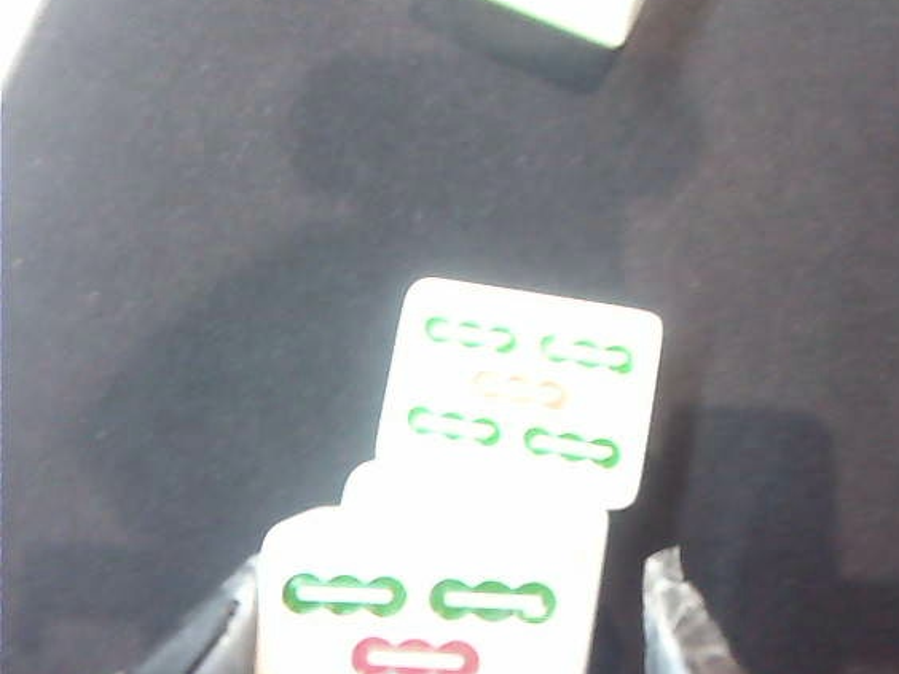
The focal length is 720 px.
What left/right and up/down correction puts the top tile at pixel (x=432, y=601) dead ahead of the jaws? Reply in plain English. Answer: Go 0.1 in left and 0.0 in down.
